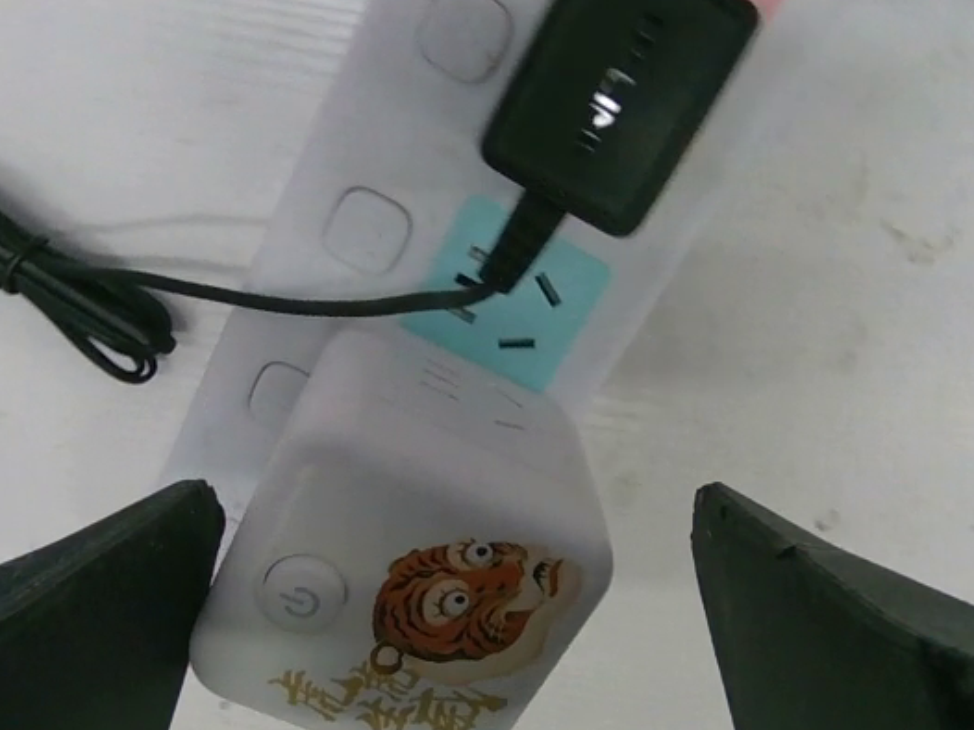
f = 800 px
Measured against the claw, the plug at (617, 82) lies right.
I need to move sideways to line up with the socket at (413, 564), and the move is 0.5 cm to the left.
In this image, the depth of the plug at (617, 82) is roughly 16.9 cm.
